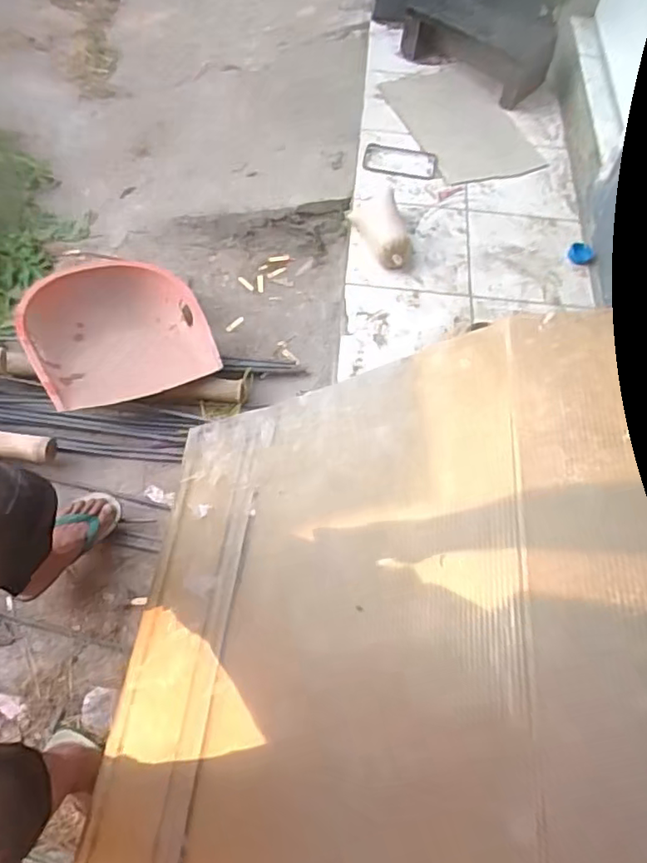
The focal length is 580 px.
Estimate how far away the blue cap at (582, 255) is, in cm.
150.1
